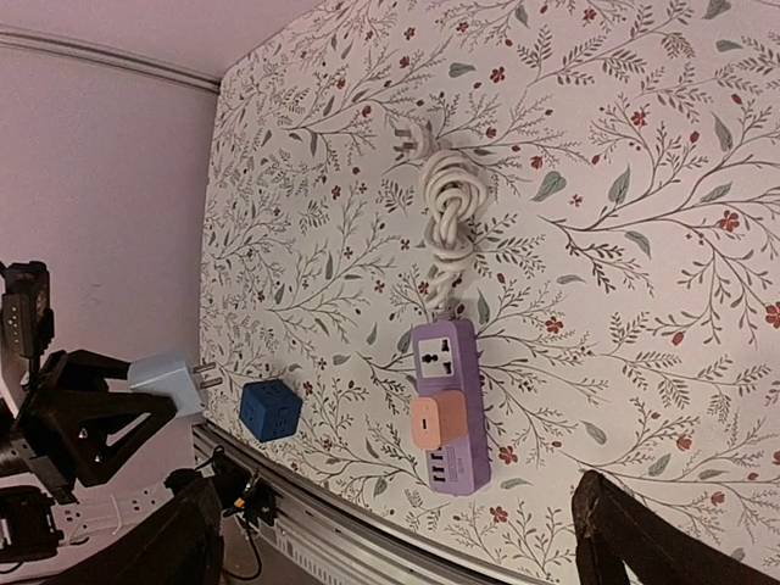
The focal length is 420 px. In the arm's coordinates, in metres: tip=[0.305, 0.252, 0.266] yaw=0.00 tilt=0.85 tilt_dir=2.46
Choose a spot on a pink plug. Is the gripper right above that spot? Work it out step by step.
Pink plug: at (440, 423)
Going straight down, the gripper lands at: (616, 369)
Gap right in the picture: about -0.118 m
Gap up in the picture: about -0.037 m
Picture right, in the arm's axes = (cos(yaw), sin(yaw)) = (cos(0.00), sin(0.00)) = (1.000, 0.000)
Picture up, in the arm's axes = (-sin(yaw), cos(yaw)) = (0.000, 1.000)
Move = gap right * picture right + gap up * picture up = -0.118 * (1.000, 0.000) + (-0.037) * (0.000, 1.000) = (-0.118, -0.037) m
New position = tip + move = (0.305, 0.252) + (-0.118, -0.037) = (0.187, 0.215) m
Length of the move = sqrt((-0.118)^2 + (-0.037)^2) = 0.124 m
Lined up (within 0.02 m)? 0.124 >= 0.02, so no
